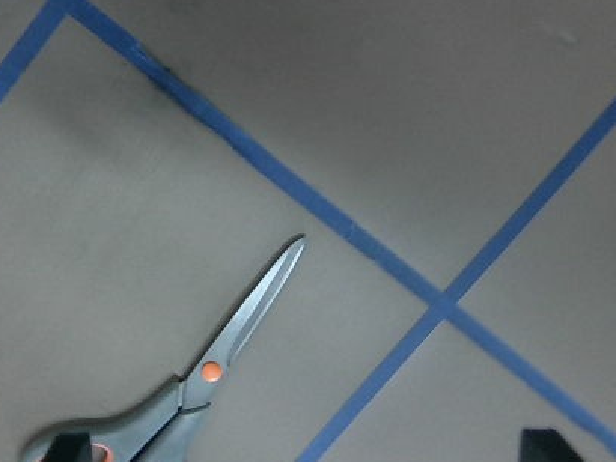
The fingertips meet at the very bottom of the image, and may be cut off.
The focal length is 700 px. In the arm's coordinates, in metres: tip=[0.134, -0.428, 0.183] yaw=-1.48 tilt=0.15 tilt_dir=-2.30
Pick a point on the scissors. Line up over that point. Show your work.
Scissors: at (143, 443)
Going straight down, the gripper lands at: (233, 236)
Gap right in the picture: about -0.048 m
Gap up in the picture: about -0.104 m
Picture right, in the arm's axes = (cos(yaw), sin(yaw)) = (cos(-1.48), sin(-1.48)) = (0.091, -0.996)
Picture up, in the arm's axes = (-sin(yaw), cos(yaw)) = (0.996, 0.091)
Move = gap right * picture right + gap up * picture up = -0.048 * (0.091, -0.996) + (-0.104) * (0.996, 0.091) = (-0.108, 0.038) m
New position = tip + move = (0.134, -0.428) + (-0.108, 0.038) = (0.026, -0.390) m
Distance to move = sqrt((-0.108)^2 + 0.038^2) = 0.114 m
Already lined up (within 0.02 m)? 0.114 >= 0.02, so no
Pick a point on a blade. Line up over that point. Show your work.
Blade: at (228, 345)
Going straight down, the gripper lands at: (233, 236)
Gap right in the picture: about -0.003 m
Gap up in the picture: about -0.056 m
Picture right, in the arm's axes = (cos(yaw), sin(yaw)) = (cos(-1.48), sin(-1.48)) = (0.091, -0.996)
Picture up, in the arm's axes = (-sin(yaw), cos(yaw)) = (0.996, 0.091)
Move = gap right * picture right + gap up * picture up = -0.003 * (0.091, -0.996) + (-0.056) * (0.996, 0.091) = (-0.056, -0.002) m
New position = tip + move = (0.134, -0.428) + (-0.056, -0.002) = (0.078, -0.430) m
Distance to move = sqrt((-0.056)^2 + (-0.002)^2) = 0.056 m
Already lined up (within 0.02 m)? 0.056 >= 0.02, so no
